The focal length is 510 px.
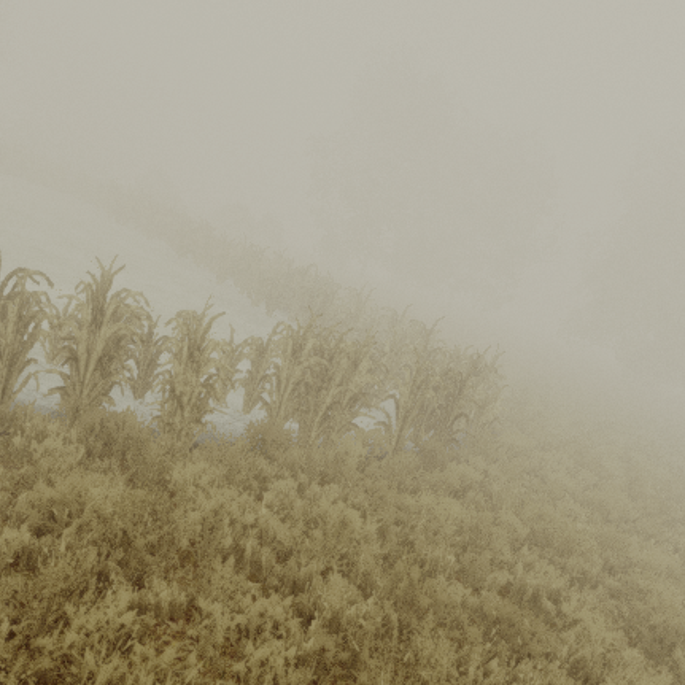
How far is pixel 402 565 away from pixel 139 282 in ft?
47.7

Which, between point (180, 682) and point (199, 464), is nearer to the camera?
point (180, 682)

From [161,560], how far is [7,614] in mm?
1269

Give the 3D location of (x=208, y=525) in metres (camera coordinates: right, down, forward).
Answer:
(-1.21, 1.66, 4.64)

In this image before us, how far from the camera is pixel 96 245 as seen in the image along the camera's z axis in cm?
2038

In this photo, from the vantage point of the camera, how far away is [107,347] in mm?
6182

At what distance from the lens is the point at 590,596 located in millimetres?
5734

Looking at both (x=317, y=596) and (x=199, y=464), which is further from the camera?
(x=199, y=464)

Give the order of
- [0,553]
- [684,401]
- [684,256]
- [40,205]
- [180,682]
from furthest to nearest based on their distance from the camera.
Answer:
[684,401] → [684,256] → [40,205] → [0,553] → [180,682]

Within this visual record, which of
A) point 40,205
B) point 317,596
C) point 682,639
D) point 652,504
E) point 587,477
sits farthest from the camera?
point 40,205

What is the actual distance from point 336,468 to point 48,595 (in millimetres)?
3652

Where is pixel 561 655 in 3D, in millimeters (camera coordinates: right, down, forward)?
(2071, 2950, 4696)

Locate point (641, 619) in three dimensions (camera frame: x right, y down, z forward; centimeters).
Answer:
(342, 316, 568)

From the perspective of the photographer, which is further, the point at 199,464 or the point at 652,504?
the point at 652,504

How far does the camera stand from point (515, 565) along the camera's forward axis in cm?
606

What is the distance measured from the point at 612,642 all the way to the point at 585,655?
49 cm

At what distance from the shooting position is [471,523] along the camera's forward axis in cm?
627

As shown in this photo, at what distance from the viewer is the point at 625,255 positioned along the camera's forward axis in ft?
113

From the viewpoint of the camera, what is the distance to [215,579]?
159 inches
